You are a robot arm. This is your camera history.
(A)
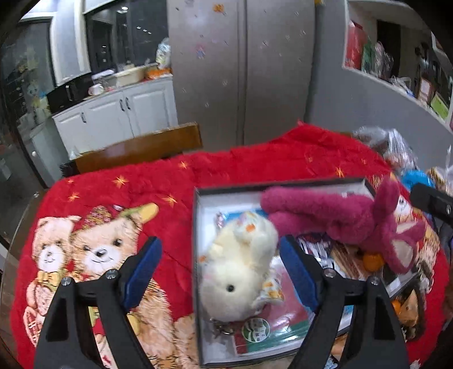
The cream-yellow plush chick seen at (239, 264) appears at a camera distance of 13.0cm.
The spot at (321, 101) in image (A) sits 97.2cm from the camera.
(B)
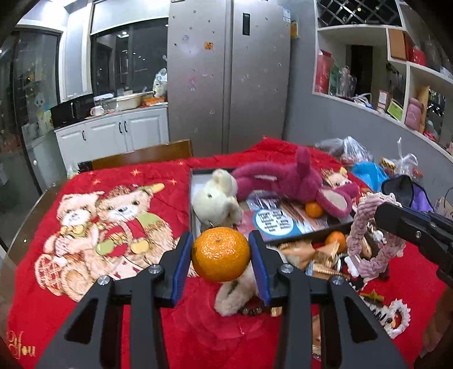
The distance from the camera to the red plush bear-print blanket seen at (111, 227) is 27.0cm.
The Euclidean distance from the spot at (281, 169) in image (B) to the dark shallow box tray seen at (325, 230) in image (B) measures 13.5cm.
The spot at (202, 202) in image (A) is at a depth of 23.9cm.
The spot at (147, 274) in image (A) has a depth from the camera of 8.5cm.
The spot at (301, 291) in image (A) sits 7.4cm from the camera.
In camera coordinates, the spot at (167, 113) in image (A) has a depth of 137.3cm.
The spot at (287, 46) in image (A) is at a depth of 78.2cm.
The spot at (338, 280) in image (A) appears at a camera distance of 6.4cm.
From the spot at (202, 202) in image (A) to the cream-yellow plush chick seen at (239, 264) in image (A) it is 12.4cm.
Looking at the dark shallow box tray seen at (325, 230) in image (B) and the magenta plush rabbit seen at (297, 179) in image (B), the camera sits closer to the dark shallow box tray.
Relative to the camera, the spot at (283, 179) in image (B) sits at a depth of 31.0cm.
